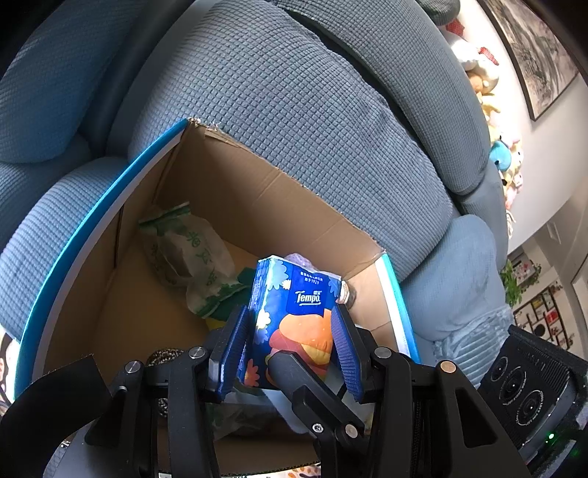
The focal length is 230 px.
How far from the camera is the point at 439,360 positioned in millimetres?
563

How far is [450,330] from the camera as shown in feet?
1.80

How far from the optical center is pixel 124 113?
226 millimetres

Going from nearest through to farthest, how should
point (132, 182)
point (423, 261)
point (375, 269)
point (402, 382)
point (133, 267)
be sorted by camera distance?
point (402, 382), point (132, 182), point (133, 267), point (375, 269), point (423, 261)

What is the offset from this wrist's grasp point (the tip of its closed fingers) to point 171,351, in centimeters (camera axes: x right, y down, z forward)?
(-9.4, 4.4, 1.7)

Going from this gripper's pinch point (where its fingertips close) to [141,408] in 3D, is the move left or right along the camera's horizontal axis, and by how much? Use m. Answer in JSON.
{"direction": "left", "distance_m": 0.049}

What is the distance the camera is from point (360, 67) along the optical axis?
0.26 m

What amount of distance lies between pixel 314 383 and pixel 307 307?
0.04 m

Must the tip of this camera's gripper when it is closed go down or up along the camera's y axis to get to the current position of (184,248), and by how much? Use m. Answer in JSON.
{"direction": "up", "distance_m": 0.037}

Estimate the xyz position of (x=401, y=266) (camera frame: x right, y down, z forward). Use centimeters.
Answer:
(19.5, 2.7, 36.9)

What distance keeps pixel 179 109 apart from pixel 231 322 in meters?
0.21

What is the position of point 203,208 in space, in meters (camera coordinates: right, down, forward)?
(-0.101, -0.049, 0.245)

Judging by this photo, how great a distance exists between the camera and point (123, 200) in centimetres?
10.4

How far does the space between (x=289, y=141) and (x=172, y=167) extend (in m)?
0.12

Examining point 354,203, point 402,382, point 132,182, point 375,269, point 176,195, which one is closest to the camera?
point 402,382

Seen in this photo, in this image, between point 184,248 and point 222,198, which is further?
point 222,198

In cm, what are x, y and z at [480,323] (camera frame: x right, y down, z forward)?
(67.9, 25.9, 57.6)

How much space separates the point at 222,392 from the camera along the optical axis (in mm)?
68

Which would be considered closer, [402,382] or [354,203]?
[402,382]

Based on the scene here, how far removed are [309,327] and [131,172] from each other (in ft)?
0.44

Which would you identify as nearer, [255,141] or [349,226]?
[255,141]

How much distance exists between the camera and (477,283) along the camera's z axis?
0.40 metres

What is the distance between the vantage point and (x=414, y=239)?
0.34m

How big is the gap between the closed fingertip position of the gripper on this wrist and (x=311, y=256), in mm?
190

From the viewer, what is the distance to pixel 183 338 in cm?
18.0

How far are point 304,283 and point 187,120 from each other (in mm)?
176

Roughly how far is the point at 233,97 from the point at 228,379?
0.733ft
